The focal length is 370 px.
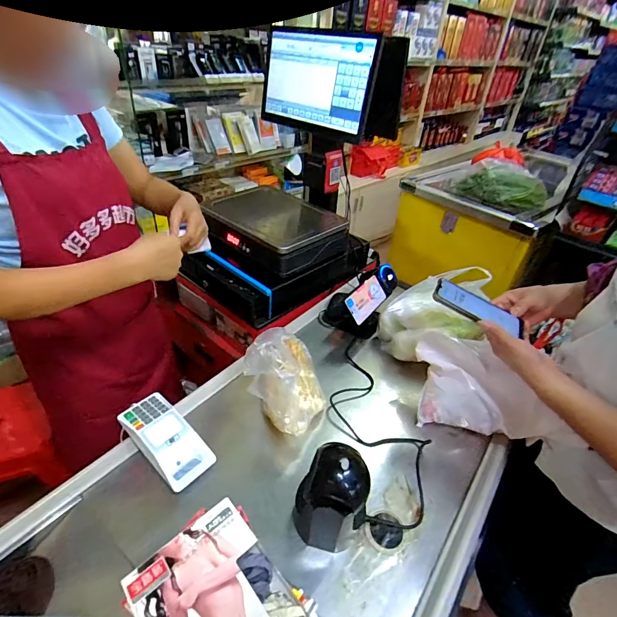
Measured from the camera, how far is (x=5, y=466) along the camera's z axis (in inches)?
38.68

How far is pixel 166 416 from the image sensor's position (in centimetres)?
63.8

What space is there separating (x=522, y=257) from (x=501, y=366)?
1.036 m

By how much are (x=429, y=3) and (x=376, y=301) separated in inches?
83.12

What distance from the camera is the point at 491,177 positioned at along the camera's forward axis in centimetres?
148.0

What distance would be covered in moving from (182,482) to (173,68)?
4.994ft

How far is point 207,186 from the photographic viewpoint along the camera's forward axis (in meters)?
1.970

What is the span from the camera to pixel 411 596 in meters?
0.498

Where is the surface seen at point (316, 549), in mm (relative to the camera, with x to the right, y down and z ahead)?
(12, 351, 534)

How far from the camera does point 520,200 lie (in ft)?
5.063

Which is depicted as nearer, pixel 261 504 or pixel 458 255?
pixel 261 504

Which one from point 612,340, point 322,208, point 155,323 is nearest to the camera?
point 612,340

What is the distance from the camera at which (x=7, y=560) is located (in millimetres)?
515

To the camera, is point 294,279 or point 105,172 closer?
point 105,172

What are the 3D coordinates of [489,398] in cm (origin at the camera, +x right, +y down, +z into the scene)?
(32.8, 16.3, 66.4)

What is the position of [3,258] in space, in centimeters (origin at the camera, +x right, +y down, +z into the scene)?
(-50.6, -8.3, 60.7)

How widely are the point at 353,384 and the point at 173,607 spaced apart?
0.511 m

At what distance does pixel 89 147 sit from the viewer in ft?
2.203

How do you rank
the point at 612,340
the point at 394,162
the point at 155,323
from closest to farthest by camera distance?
the point at 612,340
the point at 155,323
the point at 394,162

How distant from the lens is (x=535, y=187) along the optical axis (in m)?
1.482

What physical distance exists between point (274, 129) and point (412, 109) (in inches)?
46.06

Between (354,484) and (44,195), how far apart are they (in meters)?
0.644

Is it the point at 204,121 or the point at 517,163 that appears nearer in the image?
the point at 517,163
